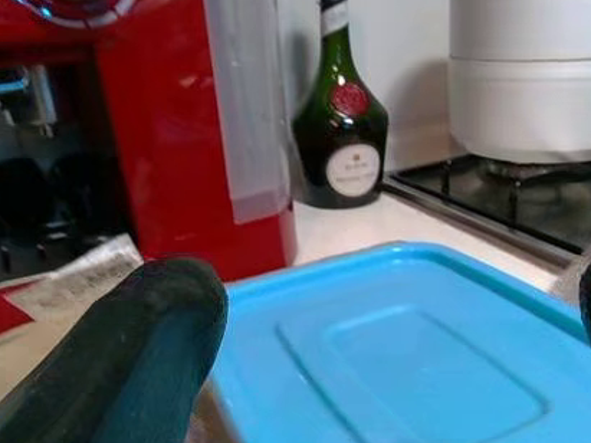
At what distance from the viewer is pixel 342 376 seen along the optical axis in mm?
195

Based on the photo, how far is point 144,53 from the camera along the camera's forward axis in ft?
1.267

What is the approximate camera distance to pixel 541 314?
221mm

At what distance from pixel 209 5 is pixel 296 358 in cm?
27.3

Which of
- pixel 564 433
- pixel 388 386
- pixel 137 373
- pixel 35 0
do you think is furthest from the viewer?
pixel 35 0

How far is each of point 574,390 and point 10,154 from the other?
53.4 centimetres

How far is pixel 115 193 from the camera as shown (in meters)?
0.442

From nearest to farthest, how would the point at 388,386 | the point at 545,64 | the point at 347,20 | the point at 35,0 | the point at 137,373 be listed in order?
1. the point at 137,373
2. the point at 388,386
3. the point at 35,0
4. the point at 545,64
5. the point at 347,20

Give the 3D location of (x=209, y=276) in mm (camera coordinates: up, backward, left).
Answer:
(-9, -95, 14)

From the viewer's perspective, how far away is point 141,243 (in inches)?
16.67

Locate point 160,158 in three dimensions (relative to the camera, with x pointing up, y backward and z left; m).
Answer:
(0.043, -0.410, 0.092)

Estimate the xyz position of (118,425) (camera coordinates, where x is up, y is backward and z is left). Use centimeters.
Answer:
(-2.2, -6.5, 1.9)

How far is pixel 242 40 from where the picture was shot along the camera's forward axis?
0.416m

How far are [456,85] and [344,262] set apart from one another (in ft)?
1.201

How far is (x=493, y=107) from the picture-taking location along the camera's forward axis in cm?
54.6

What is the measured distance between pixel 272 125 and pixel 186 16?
102mm

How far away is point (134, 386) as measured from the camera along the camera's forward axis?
68 mm

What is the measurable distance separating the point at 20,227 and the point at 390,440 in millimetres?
438

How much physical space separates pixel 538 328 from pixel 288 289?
0.109 metres

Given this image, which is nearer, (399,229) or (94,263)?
(94,263)

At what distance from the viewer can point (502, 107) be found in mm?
538

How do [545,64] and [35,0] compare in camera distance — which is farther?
[545,64]

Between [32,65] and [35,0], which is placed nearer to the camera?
[35,0]
